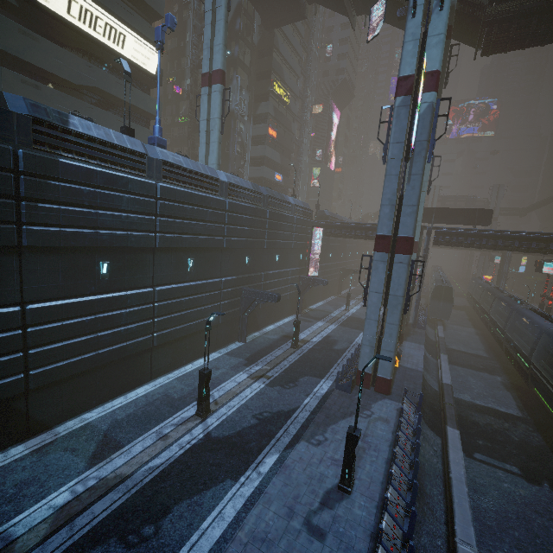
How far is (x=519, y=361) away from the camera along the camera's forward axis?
2286 centimetres

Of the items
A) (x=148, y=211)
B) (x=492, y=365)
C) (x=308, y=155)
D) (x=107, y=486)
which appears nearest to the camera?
(x=107, y=486)

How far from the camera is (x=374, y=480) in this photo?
11367 mm

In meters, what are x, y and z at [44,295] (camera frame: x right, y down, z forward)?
(-9.83, 0.79, 11.71)

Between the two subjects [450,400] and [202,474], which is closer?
[202,474]

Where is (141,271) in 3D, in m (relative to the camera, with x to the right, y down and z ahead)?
(-7.59, -0.27, 15.52)

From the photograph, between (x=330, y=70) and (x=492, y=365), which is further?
(x=330, y=70)

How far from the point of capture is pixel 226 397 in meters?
16.1

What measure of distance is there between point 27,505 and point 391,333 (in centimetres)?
1802

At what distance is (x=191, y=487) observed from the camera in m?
10.4

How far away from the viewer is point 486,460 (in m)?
14.5

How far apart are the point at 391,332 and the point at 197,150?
119 feet

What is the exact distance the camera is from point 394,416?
1582 centimetres

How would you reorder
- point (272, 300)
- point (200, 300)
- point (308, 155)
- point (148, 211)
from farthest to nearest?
1. point (308, 155)
2. point (272, 300)
3. point (200, 300)
4. point (148, 211)

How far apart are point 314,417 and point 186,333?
32.5 ft

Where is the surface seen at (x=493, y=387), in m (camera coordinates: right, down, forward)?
(17.73, 9.06, 22.56)

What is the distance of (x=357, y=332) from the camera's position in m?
30.1

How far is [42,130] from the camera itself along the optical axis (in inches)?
436

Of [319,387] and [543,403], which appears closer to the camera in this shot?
[319,387]

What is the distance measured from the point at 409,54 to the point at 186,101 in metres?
34.2

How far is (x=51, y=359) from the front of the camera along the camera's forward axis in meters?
12.1

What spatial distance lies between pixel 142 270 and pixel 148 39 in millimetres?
23358

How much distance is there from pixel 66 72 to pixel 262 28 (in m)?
31.5
